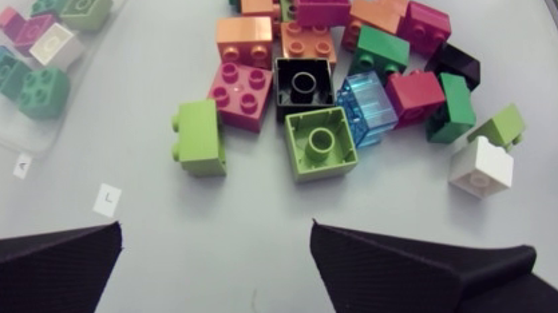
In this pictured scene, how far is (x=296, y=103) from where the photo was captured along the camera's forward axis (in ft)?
0.548

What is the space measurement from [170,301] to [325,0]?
193 millimetres

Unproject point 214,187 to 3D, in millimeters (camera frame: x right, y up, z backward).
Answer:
(-35, -18, -165)

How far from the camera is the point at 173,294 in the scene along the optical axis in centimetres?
14.6

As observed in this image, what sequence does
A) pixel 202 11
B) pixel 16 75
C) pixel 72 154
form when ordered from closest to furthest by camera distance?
pixel 16 75
pixel 72 154
pixel 202 11

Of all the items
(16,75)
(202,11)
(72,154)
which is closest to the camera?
(16,75)

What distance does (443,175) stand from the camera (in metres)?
0.172

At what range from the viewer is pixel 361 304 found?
0.074 m

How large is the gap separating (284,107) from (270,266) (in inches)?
3.32

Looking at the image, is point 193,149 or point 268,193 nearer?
point 193,149

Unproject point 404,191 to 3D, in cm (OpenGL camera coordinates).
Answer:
(7.5, -2.1, -16.9)

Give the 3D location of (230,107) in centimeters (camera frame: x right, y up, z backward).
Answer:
(-2.5, 2.6, -15.9)

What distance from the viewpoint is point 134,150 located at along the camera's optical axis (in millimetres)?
170

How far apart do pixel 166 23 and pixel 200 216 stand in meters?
0.146

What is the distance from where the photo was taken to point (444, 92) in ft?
0.507

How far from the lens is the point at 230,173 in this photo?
6.63 inches

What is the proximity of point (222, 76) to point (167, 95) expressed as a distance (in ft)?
0.148

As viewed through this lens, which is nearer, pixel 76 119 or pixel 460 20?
pixel 76 119

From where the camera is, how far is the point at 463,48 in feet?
0.674

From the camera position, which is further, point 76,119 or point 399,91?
point 76,119

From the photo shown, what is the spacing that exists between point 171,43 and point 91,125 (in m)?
0.081

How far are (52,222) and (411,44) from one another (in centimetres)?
27.0

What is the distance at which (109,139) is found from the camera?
0.171 meters
